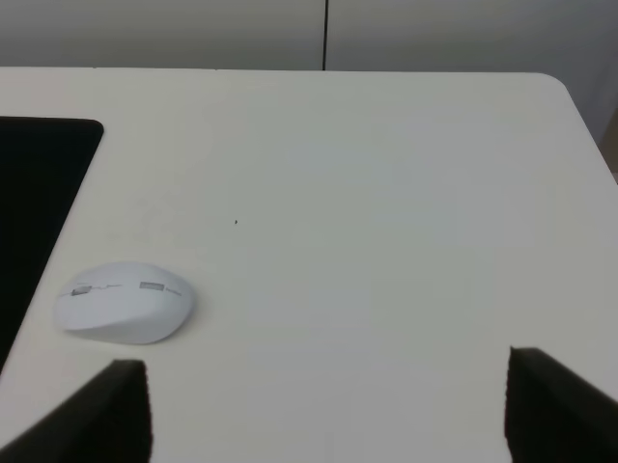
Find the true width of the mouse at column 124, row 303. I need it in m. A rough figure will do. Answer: 0.06 m.
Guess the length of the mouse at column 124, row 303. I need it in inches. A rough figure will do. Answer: 3 in.
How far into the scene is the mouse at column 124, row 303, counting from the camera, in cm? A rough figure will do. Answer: 38 cm.
